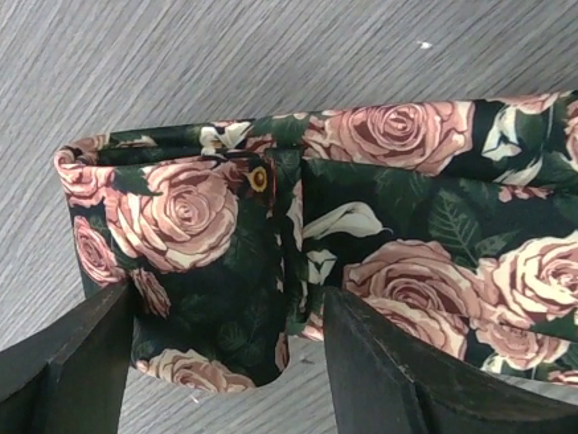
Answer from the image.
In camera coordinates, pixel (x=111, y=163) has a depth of sixteen centimetres.
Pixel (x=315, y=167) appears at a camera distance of sixteen centimetres.
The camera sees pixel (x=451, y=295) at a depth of fourteen centimetres.
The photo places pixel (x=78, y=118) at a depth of twenty centimetres.
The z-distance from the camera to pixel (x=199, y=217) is thirteen centimetres.
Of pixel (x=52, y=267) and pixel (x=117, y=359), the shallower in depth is pixel (x=117, y=359).
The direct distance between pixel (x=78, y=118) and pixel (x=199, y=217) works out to ten centimetres.
